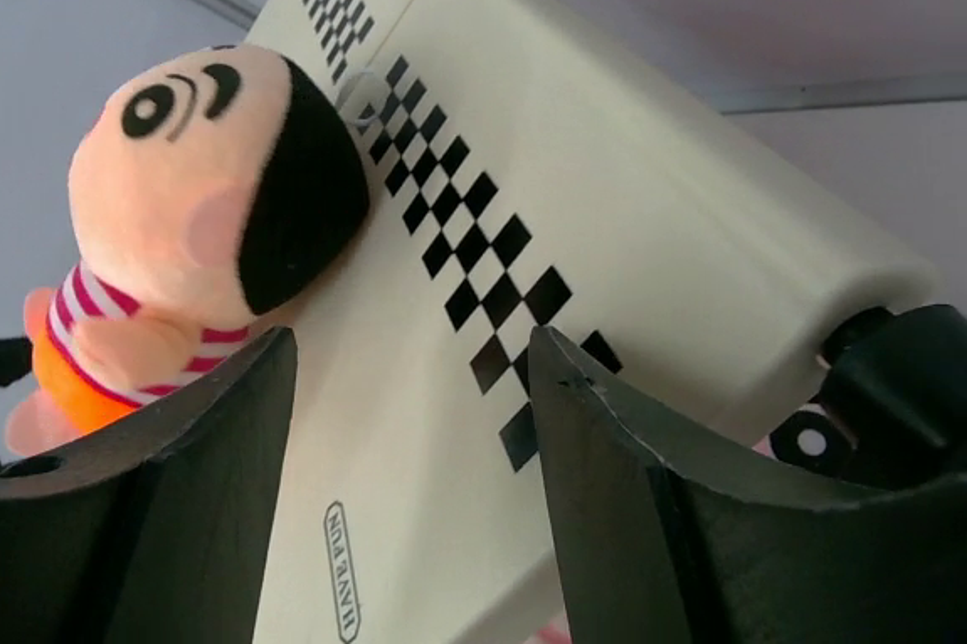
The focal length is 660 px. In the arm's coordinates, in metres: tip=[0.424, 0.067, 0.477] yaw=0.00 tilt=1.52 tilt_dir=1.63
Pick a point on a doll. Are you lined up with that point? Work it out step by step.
Doll: pixel (221, 189)
Where the gripper would land, going straight down: (505, 373)
Gap right in the image ≈ -0.062 m
Gap up in the image ≈ 0.066 m
Image right, in the arm's axes = (cos(yaw), sin(yaw)) = (cos(0.00), sin(0.00)) = (1.000, 0.000)
Image up, in the arm's axes = (-sin(yaw), cos(yaw)) = (0.000, 1.000)
Move = gap right · image right + gap up · image up = -0.062 · (1.000, 0.000) + 0.066 · (0.000, 1.000) = (-0.062, 0.066) m
Target = tip + move = (0.424, 0.067) + (-0.062, 0.066) = (0.362, 0.133) m
Distance to move = √((-0.062)² + 0.066²) = 0.091 m
Lined up (within 0.02 m)? 0.091 ≥ 0.02, so no
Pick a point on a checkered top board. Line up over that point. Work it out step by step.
Checkered top board: pixel (557, 189)
Where the gripper would land, going straight down: (505, 373)
Gap right in the image ≈ 0.025 m
Gap up in the image ≈ 0.043 m
Image right, in the arm's axes = (cos(yaw), sin(yaw)) = (cos(0.00), sin(0.00)) = (1.000, 0.000)
Image up, in the arm's axes = (-sin(yaw), cos(yaw)) = (0.000, 1.000)
Move = gap right · image right + gap up · image up = 0.025 · (1.000, 0.000) + 0.043 · (0.000, 1.000) = (0.025, 0.043) m
Target = tip + move = (0.424, 0.067) + (0.025, 0.043) = (0.449, 0.110) m
Distance to move = √(0.025² + 0.043²) = 0.050 m
Lined up before moving (within 0.02 m)? 0.050 ≥ 0.02, so no
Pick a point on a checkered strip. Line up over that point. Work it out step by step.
Checkered strip: pixel (340, 17)
Where the gripper would land, going straight down: (505, 373)
Gap right in the image ≈ -0.092 m
Gap up in the image ≈ 0.237 m
Image right, in the arm's axes = (cos(yaw), sin(yaw)) = (cos(0.00), sin(0.00)) = (1.000, 0.000)
Image up, in the arm's axes = (-sin(yaw), cos(yaw)) = (0.000, 1.000)
Move = gap right · image right + gap up · image up = -0.092 · (1.000, 0.000) + 0.237 · (0.000, 1.000) = (-0.092, 0.237) m
Target = tip + move = (0.424, 0.067) + (-0.092, 0.237) = (0.332, 0.304) m
Distance to move = √((-0.092)² + 0.237²) = 0.254 m
Lined up before moving (within 0.02 m)? 0.254 ≥ 0.02, so no
